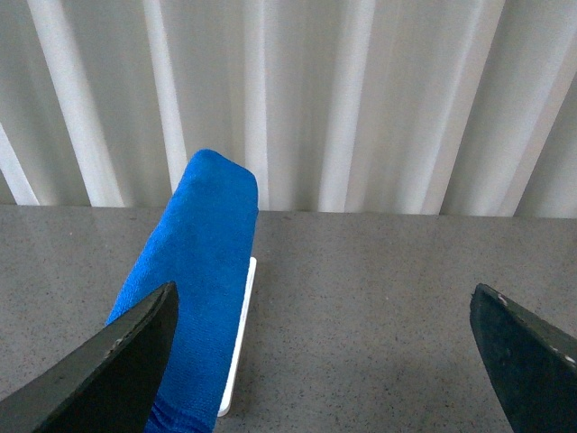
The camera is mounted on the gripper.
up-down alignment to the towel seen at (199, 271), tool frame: down by 0.11 m
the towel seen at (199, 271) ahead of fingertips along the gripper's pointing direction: 0.15 m
